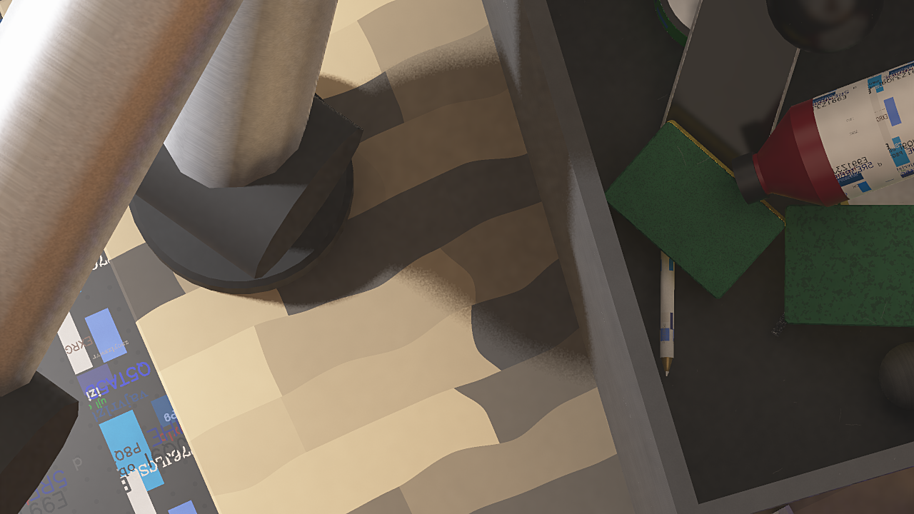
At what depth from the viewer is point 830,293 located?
1.537 metres

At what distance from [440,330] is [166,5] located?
618 mm

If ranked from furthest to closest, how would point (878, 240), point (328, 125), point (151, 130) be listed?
point (878, 240), point (328, 125), point (151, 130)

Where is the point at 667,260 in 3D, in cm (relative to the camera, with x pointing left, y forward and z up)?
(-13.2, 156.3, -0.2)

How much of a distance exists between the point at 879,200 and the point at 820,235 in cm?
4.8

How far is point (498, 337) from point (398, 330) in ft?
0.210

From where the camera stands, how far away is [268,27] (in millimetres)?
1203

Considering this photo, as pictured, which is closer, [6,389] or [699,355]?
[6,389]

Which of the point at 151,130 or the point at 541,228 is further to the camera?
the point at 541,228

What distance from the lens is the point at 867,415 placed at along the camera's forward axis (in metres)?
1.572

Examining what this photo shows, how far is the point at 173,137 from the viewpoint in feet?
4.553

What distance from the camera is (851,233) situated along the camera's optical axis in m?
1.531

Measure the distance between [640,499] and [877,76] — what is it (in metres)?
0.291

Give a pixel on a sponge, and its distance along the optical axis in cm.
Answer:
(693, 209), 154.2 cm

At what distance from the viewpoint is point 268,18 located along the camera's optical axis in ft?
3.913

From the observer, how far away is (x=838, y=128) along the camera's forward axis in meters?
1.473

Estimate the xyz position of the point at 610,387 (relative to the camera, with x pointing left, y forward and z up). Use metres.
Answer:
(-0.092, 1.499, -0.078)

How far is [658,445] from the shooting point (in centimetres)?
134.9
